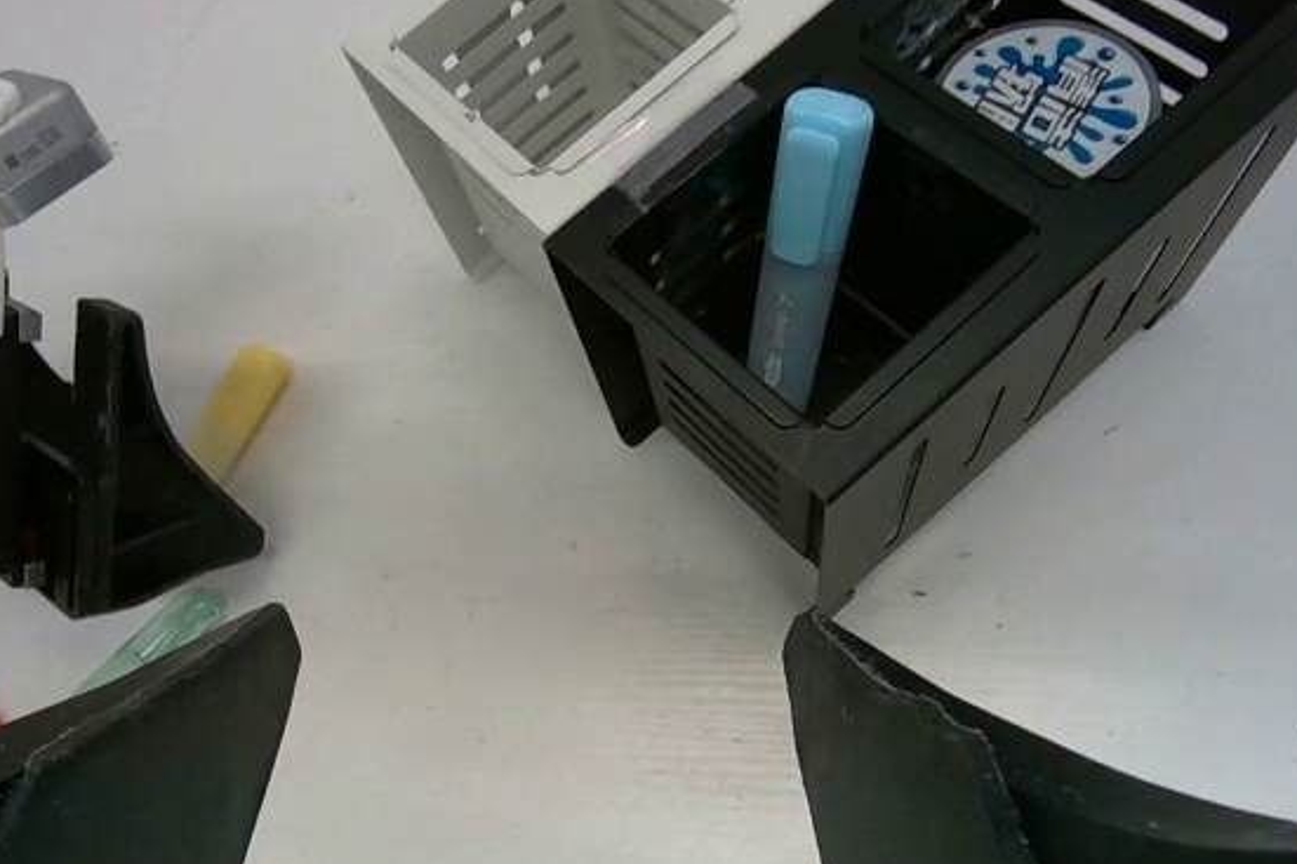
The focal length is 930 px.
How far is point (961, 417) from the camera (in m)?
0.237
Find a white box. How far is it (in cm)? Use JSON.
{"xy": [533, 71], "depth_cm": 33.0}
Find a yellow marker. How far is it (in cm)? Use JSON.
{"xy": [238, 406], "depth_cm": 39.6}
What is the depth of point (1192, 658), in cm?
30.1
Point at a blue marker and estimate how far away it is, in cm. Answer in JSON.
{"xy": [825, 128], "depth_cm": 23.4}
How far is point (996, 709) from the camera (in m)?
0.308
